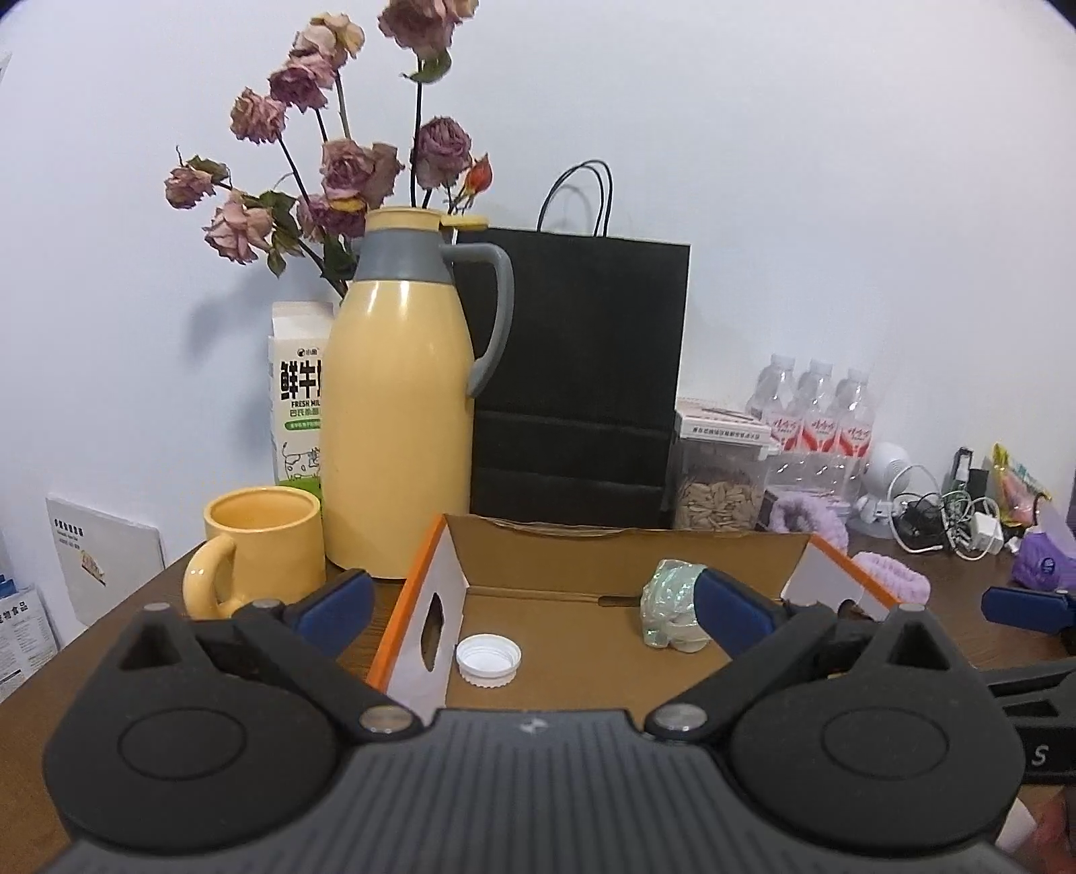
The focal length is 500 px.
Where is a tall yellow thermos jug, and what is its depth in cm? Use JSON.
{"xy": [401, 374], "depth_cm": 37.8}
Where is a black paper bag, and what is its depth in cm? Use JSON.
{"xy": [573, 417], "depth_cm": 53.5}
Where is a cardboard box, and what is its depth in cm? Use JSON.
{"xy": [562, 593], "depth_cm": 40.5}
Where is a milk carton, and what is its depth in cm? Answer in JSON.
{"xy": [300, 326], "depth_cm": 47.3}
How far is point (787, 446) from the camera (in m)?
0.590
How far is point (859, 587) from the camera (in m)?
0.318
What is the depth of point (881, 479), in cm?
58.2
